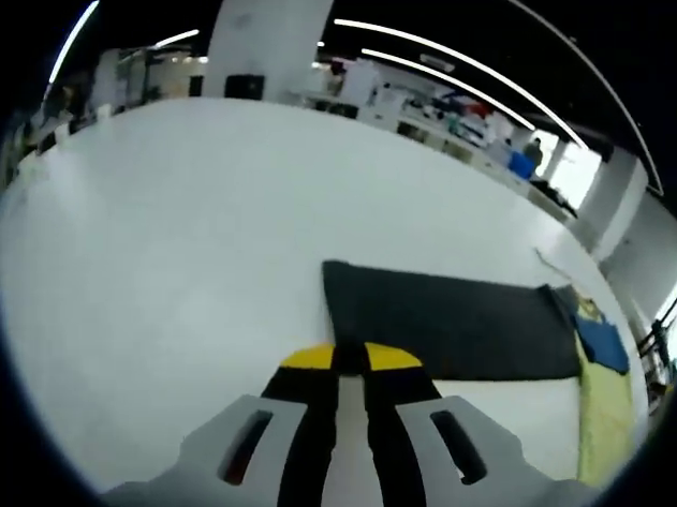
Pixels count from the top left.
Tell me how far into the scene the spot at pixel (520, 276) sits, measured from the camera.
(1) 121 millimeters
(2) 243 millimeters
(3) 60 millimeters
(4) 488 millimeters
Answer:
(2) 243 millimeters
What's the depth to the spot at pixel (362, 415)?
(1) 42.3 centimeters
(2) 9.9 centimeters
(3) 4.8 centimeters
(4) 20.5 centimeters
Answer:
(2) 9.9 centimeters
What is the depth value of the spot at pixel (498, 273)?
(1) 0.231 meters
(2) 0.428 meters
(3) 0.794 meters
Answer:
(1) 0.231 meters
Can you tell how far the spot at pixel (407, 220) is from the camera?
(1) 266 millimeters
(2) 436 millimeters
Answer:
(1) 266 millimeters
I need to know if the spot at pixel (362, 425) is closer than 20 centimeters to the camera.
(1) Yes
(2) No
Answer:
(1) Yes
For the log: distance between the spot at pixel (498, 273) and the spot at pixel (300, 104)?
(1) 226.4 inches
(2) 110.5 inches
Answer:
(2) 110.5 inches
